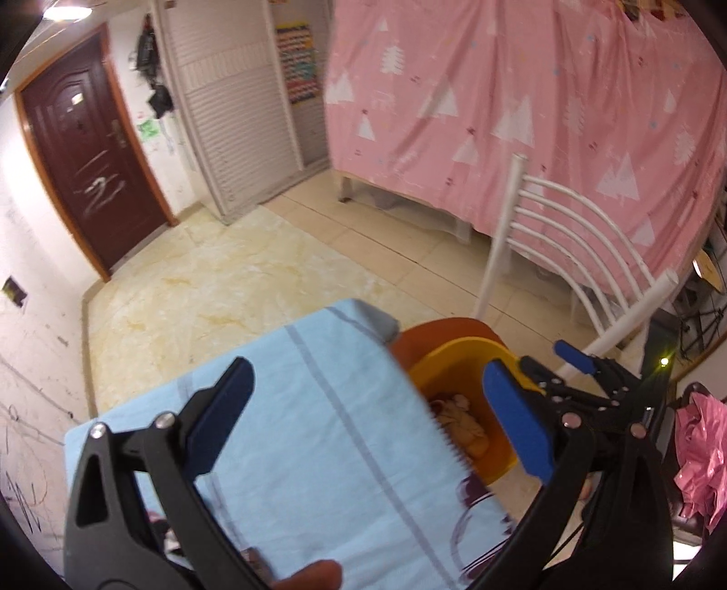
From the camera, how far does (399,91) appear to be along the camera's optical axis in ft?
3.606

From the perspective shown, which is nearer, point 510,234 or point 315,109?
point 510,234

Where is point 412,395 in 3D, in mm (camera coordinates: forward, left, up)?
(266, -45, -110)

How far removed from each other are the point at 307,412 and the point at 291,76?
2.196 metres

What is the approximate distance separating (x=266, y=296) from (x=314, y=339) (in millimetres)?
1159

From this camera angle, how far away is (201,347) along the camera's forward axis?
3.914 feet

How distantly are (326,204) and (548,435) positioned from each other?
6.372 feet

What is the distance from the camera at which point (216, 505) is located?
0.619 ft

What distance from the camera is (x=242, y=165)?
1708mm

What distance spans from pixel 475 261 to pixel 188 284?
5.556 ft

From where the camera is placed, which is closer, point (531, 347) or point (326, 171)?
point (531, 347)

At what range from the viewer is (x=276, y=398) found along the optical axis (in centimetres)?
27.3

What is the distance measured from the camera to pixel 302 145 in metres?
2.018

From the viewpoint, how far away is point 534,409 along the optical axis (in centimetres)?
7.1

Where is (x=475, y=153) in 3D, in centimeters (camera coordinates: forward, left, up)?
(105.8, -46.5, 58.0)

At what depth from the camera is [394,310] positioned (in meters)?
1.257

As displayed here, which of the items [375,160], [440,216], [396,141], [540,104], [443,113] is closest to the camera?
[540,104]
